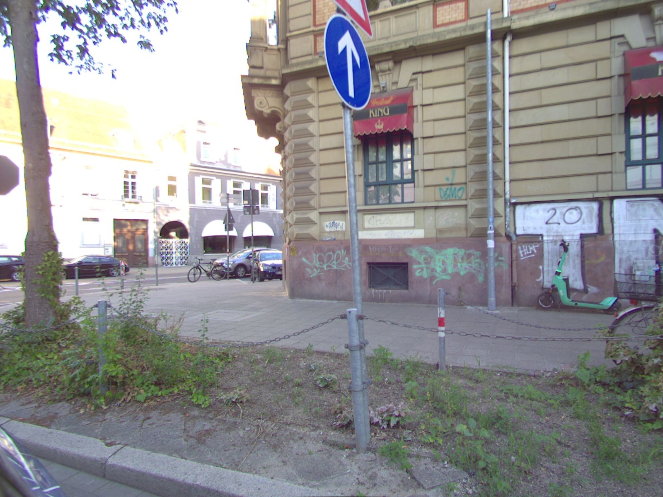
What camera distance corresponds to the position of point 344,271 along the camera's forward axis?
8.87 m

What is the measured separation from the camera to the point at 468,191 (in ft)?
25.7

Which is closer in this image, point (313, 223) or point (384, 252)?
point (384, 252)

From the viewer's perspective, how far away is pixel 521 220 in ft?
24.8

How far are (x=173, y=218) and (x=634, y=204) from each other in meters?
32.8

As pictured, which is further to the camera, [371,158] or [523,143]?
[371,158]

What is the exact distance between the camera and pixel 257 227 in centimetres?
3835

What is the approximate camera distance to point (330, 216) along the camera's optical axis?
9.20 m

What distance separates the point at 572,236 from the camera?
7151 mm

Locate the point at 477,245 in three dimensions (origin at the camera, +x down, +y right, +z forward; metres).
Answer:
(-0.05, 2.76, 7.71)

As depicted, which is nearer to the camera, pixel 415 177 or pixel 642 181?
pixel 642 181

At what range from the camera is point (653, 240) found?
6614 millimetres

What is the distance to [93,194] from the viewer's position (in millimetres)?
30426

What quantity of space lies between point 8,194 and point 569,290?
11.7m

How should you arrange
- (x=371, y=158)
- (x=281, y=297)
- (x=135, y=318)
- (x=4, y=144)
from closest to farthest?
1. (x=135, y=318)
2. (x=371, y=158)
3. (x=281, y=297)
4. (x=4, y=144)

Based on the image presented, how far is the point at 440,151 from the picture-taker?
8203mm

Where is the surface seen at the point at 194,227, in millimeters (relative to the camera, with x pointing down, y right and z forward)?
(-1735, -11523, 35337)

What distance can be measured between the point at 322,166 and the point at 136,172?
2766 cm

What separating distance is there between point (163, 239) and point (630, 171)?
3691cm

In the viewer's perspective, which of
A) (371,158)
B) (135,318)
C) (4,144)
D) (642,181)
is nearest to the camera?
(642,181)

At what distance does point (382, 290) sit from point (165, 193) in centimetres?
2939

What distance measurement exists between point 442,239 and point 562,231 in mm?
2118

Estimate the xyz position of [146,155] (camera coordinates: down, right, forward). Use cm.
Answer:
(-706, -1449, 3298)
